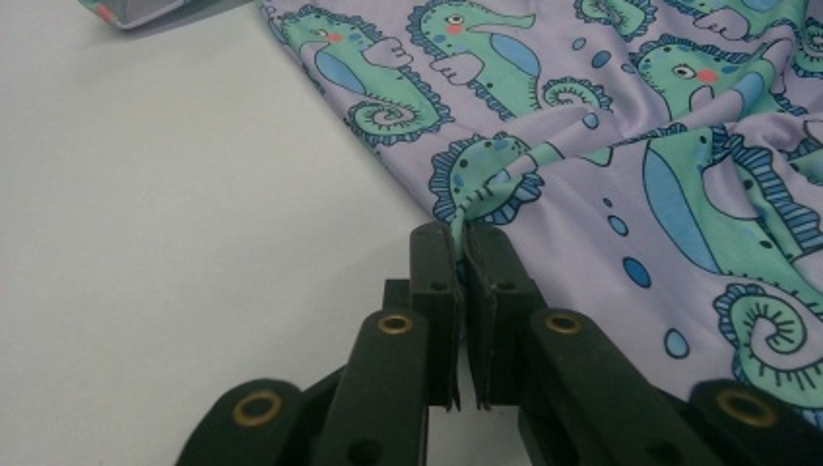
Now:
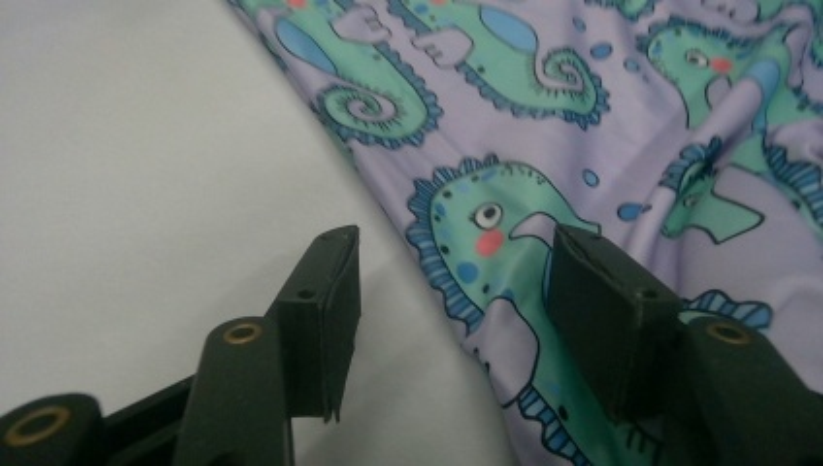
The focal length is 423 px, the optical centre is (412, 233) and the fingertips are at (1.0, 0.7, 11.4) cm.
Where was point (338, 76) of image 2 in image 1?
[367, 95]
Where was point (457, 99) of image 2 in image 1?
[466, 109]
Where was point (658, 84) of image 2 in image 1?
[646, 93]
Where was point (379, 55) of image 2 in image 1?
[402, 76]
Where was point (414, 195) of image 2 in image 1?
[434, 176]
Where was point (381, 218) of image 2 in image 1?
[413, 205]
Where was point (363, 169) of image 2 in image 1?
[391, 166]
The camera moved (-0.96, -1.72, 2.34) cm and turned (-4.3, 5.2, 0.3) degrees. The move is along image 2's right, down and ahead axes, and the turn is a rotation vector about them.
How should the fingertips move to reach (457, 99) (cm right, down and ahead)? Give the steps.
Same point in image 1: (466, 109)
Lens distortion: small
With the camera's turn undone = (466, 109) rotated by (4.3, -5.2, -0.3) degrees = (427, 75)
Disparity in x = 427 - 457 = -30 px
Pixels from centre = 427 - 412 = 15 px
Depth = (focal length * move right - pixels from centre * move ahead) / disparity = (423 * (-0.96) - 15 * 2.34) / (-30) = (-406.08 - 35.1) / (-30) = -441.18 / (-30) = 14.7 cm
Right of the camera = (x - centre x) * depth / focal length = (457 - 412) * 14.7 / 423 = 1.6 cm
Down from the camera = (y - centre y) * depth / focal length = (99 - 233) * 14.7 / 423 = -4.7 cm
Offset = (right, down, depth) - fingertips = (1.6, -4.7, 14.7) - (1.0, 0.7, 11.4) = (0.6, -5.4, 3.3) cm
Would the fingertips close on that exact spot? no
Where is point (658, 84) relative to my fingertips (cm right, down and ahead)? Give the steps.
Same point in image 1: (646, 93)
Lens distortion: small
With the camera's turn undone = (646, 93) rotated by (4.3, -5.2, -0.3) degrees = (603, 63)
Disparity in x = 603 - 658 = -55 px
Pixels from centre = 603 - 412 = 191 px
Depth = (focal length * move right - pixels from centre * move ahead) / disparity = (423 * (-0.96) - 191 * 2.34) / (-55) = (-406.08 - 446.94) / (-55) = -853.02 / (-55) = 15.5 cm
Right of the camera = (x - centre x) * depth / focal length = (658 - 412) * 15.5 / 423 = 9.0 cm
Down from the camera = (y - centre y) * depth / focal length = (84 - 233) * 15.5 / 423 = -5.5 cm
Offset = (right, down, depth) - fingertips = (9.0, -5.5, 15.5) - (1.0, 0.7, 11.4) = (8.0, -6.2, 4.1) cm
Would the fingertips close on that exact spot? no
